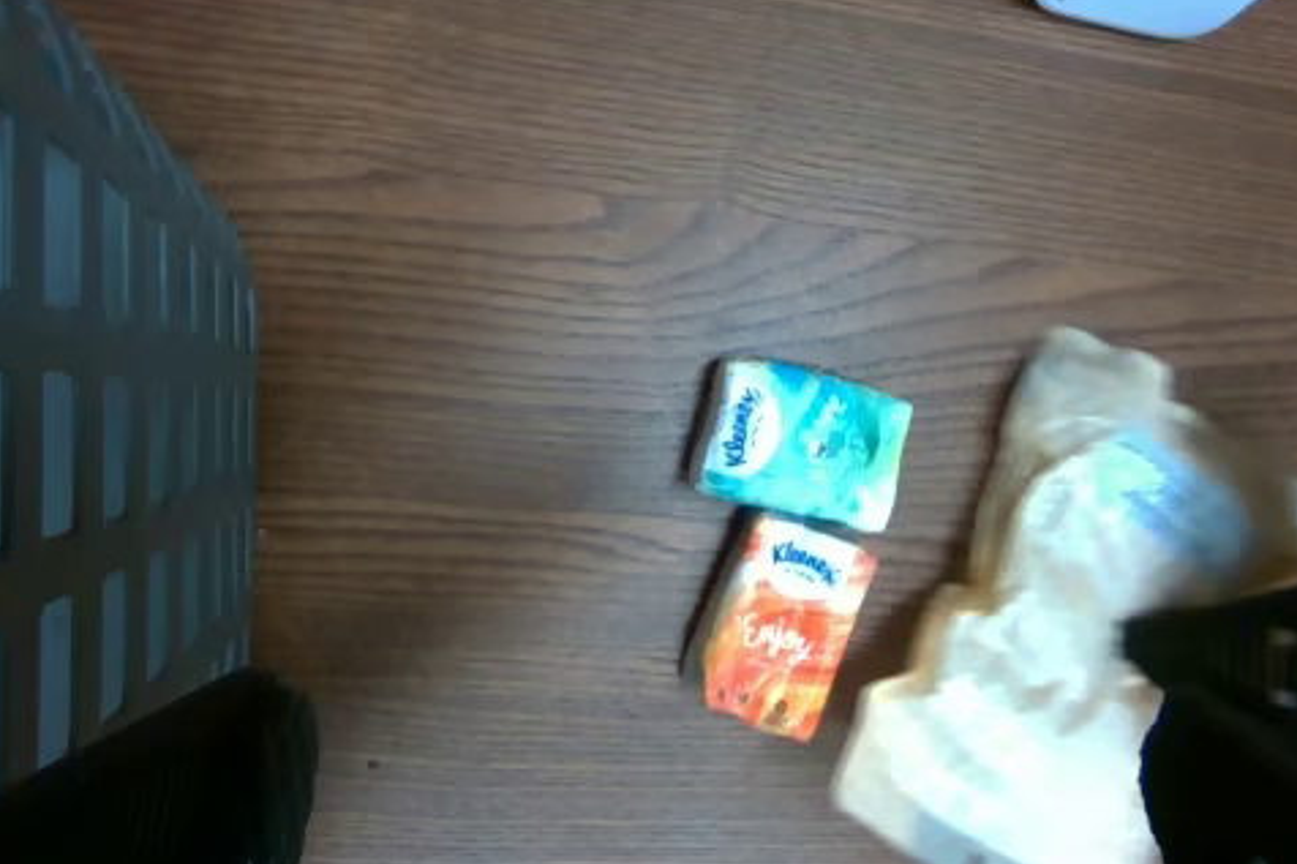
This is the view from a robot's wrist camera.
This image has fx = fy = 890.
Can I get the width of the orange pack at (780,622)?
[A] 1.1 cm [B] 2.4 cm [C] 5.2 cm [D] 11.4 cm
[C]
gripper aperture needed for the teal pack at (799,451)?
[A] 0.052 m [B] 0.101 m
[A]
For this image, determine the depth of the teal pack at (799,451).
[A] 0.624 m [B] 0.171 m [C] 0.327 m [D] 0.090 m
[C]
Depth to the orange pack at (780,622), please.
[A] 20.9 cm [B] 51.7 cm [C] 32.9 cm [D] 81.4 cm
[C]
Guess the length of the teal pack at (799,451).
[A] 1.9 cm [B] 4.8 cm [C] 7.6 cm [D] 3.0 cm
[C]
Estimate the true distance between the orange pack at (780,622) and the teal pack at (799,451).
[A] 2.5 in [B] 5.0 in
[A]
